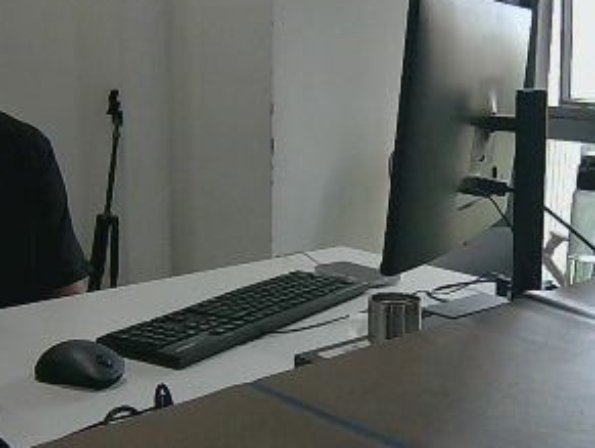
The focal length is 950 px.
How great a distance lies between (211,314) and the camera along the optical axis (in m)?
1.323

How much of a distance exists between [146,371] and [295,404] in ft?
1.391

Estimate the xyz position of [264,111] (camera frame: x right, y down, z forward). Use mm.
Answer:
(-80, -283, 2429)

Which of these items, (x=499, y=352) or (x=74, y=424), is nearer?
(x=499, y=352)

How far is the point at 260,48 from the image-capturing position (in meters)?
2.407

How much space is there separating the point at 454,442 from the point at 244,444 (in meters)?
0.152

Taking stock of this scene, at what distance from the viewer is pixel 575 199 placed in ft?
4.494

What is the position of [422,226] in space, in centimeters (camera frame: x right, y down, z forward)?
(14.4, 0.2, 109.1)

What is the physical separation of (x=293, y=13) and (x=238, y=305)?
1.228 metres

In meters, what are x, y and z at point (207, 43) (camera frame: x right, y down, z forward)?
(-0.230, -0.466, 2.528)

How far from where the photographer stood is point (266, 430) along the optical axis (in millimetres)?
711

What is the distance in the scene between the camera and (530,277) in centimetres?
121.3

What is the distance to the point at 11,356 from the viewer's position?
3.944 ft

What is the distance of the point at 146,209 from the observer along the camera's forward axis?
273.5 centimetres

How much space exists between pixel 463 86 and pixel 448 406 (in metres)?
0.512

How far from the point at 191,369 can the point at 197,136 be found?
1522 mm

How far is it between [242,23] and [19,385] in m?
1.510

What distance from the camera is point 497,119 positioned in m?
1.230

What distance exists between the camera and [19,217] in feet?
4.900
